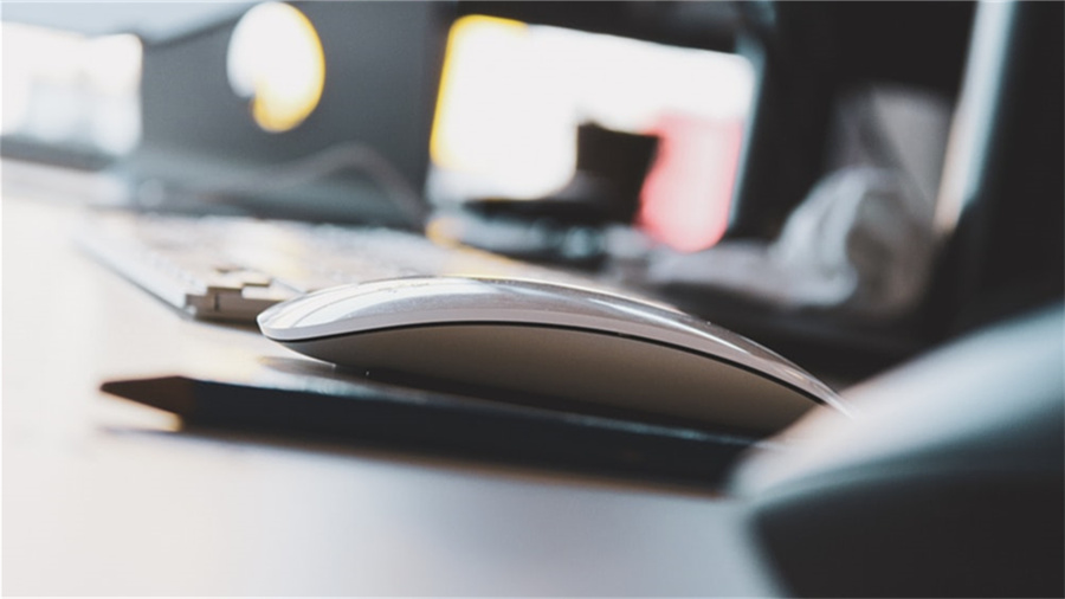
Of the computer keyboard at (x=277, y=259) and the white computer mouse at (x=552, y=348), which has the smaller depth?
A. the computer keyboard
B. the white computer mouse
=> B
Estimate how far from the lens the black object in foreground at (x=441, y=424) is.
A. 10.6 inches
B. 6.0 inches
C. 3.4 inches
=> A
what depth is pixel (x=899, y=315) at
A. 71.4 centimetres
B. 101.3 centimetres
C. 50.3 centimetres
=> C
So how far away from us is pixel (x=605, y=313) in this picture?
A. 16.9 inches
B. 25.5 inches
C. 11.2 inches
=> C
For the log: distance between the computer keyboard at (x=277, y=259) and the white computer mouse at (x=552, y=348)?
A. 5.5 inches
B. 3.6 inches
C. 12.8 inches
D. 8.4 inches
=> A
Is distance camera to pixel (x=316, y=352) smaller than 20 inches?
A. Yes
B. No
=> A
